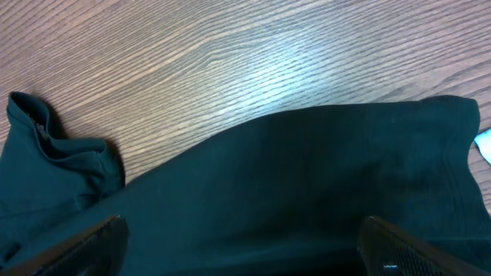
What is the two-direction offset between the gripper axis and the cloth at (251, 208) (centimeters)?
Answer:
0.7 centimeters to the right, 8.7 centimeters down.
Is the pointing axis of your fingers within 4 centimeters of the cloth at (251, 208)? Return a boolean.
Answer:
false
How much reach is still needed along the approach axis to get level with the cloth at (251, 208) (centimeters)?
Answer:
Roughly 11.4 centimeters.
